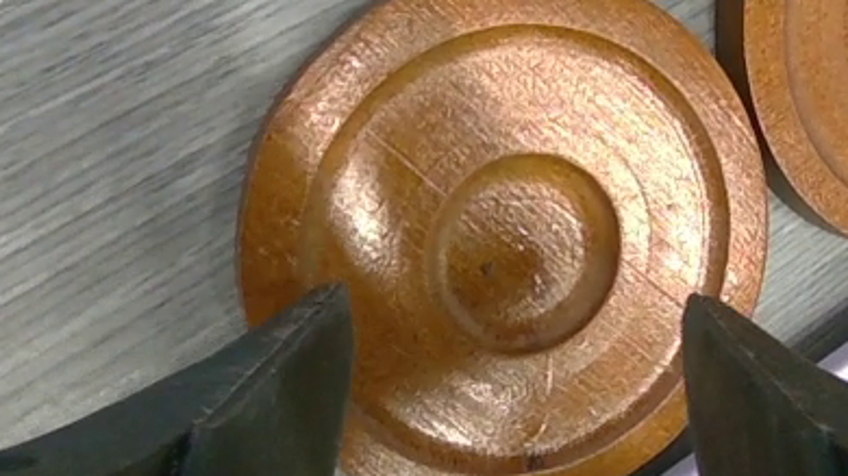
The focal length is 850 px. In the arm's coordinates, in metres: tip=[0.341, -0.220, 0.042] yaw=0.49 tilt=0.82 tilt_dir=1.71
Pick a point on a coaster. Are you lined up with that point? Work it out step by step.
Coaster: at (518, 161)
Where the gripper would land if lowered vertically: (481, 282)
Gap right in the picture ≈ 0.007 m
Gap up in the picture ≈ 0.024 m
Picture right, in the arm's axes = (cos(yaw), sin(yaw)) = (cos(0.49), sin(0.49)) = (0.882, 0.471)
Picture up, in the arm's axes = (-sin(yaw), cos(yaw)) = (-0.471, 0.882)
Move = gap right × picture right + gap up × picture up = 0.007 × (0.882, 0.471) + 0.024 × (-0.471, 0.882) = (-0.005, 0.024) m
New position = tip + move = (0.341, -0.220) + (-0.005, 0.024) = (0.336, -0.196) m
Length of the move = √((-0.005)² + 0.024²) = 0.025 m
Lined up (within 0.02 m)? 0.025 ≥ 0.02, so no
